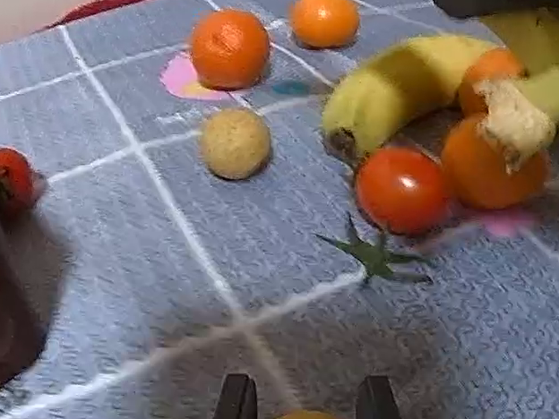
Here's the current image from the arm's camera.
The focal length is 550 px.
- Does the cherry tomato at (404,192) measure wider than 0.061 metres? Reply YES or NO.
- NO
- State which way the banana at (414,75) must move sideways for it to be horizontally centred in the photo.
- left
- Which direction in the image, down or up, should the cherry tomato at (404,192) be moved toward the banana at (414,75)?
- up
- is the banana at (414,75) too wide for a gripper opening of 0.02 metres? Reply YES or NO.
- YES
- Determine whether the cherry tomato at (404,192) must move left or right to become horizontally centred in the image.
- left
